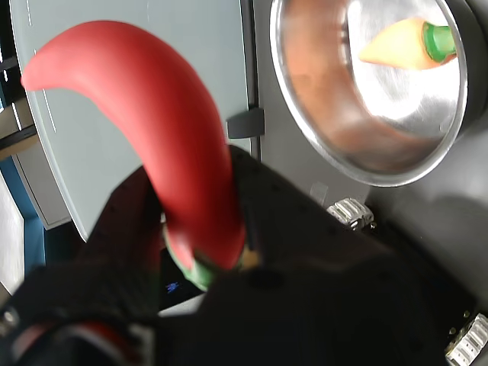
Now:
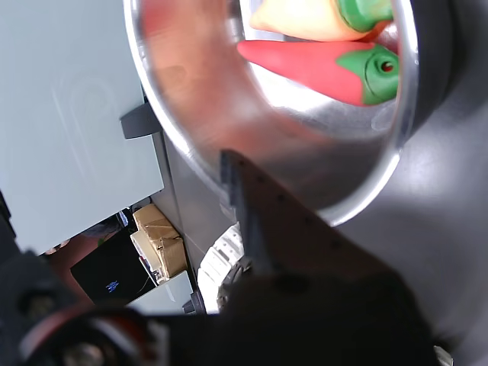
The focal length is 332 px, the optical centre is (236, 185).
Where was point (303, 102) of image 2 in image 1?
[394, 113]
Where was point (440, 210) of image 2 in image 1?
[484, 192]
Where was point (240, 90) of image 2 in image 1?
[348, 100]
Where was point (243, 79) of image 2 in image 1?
[350, 92]
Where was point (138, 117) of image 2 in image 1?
[242, 121]
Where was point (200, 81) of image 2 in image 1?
[321, 89]
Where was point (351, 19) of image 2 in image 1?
[432, 53]
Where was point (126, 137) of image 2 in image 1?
[229, 137]
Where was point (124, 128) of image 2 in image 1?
[229, 129]
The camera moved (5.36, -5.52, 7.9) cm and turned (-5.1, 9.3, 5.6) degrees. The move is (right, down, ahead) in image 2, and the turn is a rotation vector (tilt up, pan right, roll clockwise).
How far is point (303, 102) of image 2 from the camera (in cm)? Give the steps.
Match in image 1: (394, 113)
Lens distortion: too large to triangulate
Estimated depth ≈ 24.5 cm
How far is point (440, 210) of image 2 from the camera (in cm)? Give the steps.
Match in image 1: (484, 192)
Lens distortion: too large to triangulate
Estimated depth ≈ 19.5 cm
